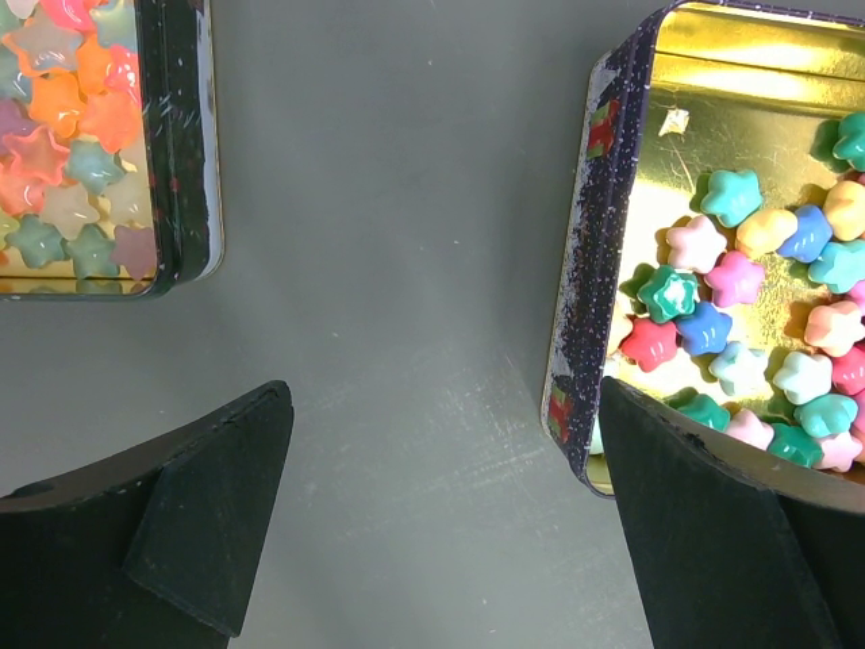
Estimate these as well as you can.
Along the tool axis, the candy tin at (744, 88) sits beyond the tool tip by 132 millimetres.
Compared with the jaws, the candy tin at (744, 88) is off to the right.
